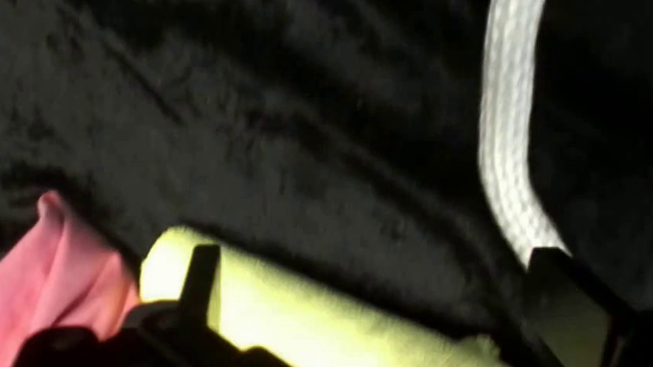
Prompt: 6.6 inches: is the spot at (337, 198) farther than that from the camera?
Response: yes

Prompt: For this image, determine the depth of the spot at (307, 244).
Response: Depth: 8.9 inches.

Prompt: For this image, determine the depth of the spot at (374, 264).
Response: I'd say 8.7 inches.

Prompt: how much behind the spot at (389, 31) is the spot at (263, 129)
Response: Close to 1.1 inches.

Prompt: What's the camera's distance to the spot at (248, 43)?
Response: Somewhere near 7.8 inches.

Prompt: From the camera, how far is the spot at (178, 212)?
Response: Estimated at 9.5 inches.

